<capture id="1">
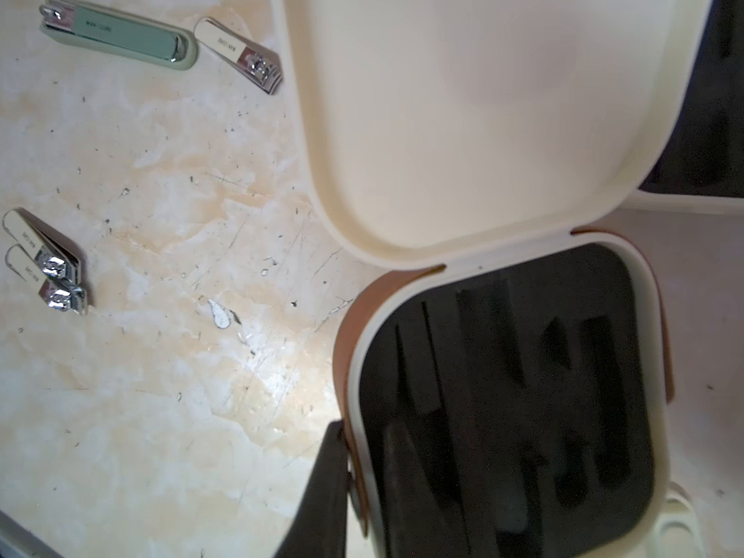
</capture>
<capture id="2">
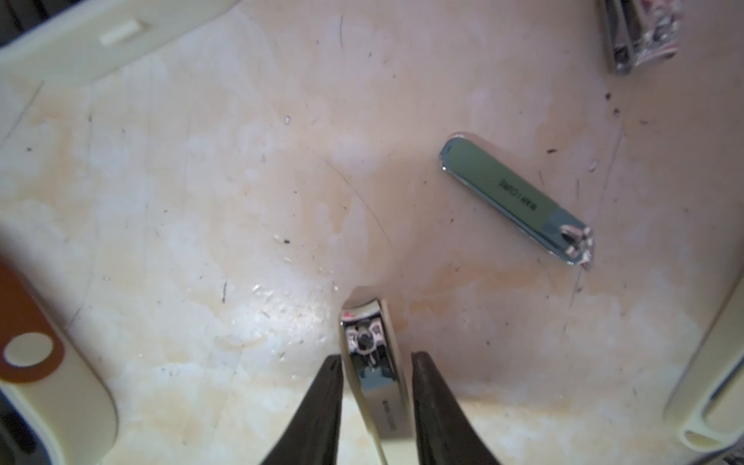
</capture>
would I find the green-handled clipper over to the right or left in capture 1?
left

